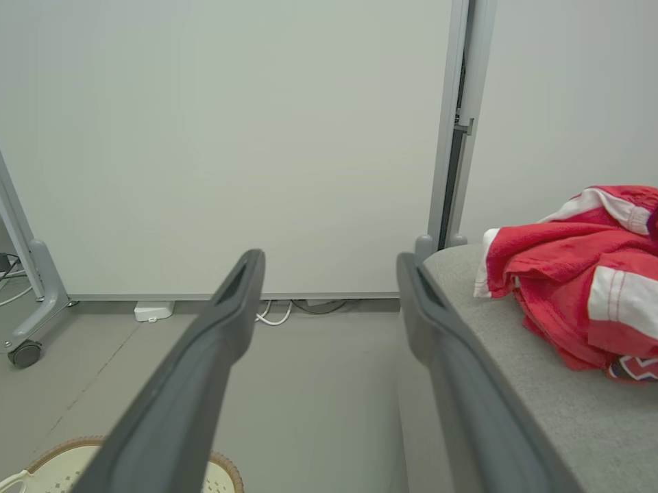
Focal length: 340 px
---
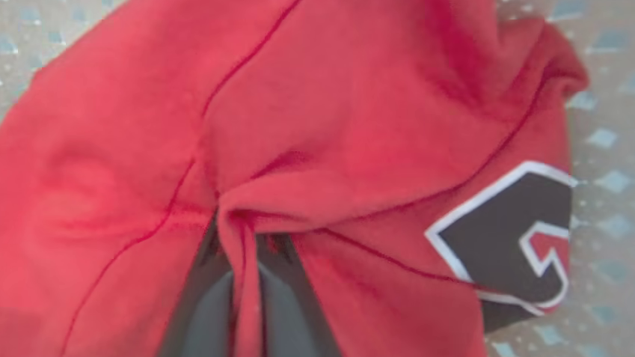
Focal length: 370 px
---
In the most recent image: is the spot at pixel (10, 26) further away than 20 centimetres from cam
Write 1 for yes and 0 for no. 0
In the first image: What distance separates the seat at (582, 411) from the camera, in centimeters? 24.1 centimetres
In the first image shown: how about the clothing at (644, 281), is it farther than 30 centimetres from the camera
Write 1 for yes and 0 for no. 0
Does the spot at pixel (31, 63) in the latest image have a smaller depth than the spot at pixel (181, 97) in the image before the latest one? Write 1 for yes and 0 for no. 1
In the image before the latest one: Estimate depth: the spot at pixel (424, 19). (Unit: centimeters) 59.3 centimetres
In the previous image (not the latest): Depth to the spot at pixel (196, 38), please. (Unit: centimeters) 61.5 centimetres
